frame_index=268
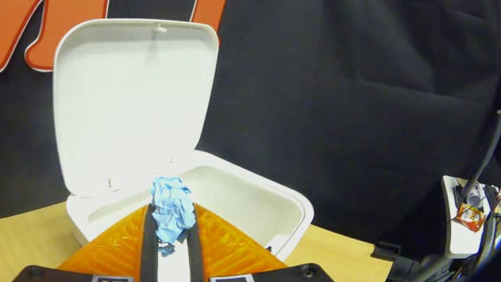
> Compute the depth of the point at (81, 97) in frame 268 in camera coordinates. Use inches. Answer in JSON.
{"value_in": 6.5}
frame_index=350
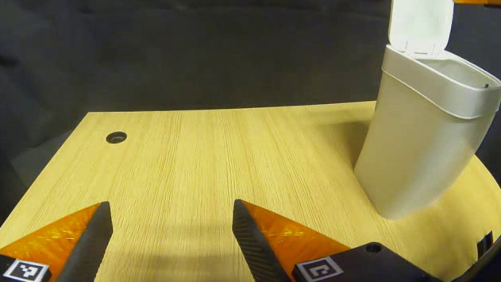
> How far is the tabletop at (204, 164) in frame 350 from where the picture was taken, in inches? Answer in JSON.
{"value_in": 20.1}
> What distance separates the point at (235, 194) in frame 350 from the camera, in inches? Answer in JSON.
{"value_in": 17.8}
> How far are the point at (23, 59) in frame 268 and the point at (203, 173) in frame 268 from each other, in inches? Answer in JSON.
{"value_in": 12.0}
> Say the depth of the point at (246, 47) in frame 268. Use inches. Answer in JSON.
{"value_in": 26.2}
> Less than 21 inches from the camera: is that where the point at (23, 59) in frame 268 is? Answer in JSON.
{"value": true}
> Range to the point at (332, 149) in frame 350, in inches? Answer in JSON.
{"value_in": 22.9}
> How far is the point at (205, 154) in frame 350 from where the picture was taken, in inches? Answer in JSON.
{"value_in": 21.1}
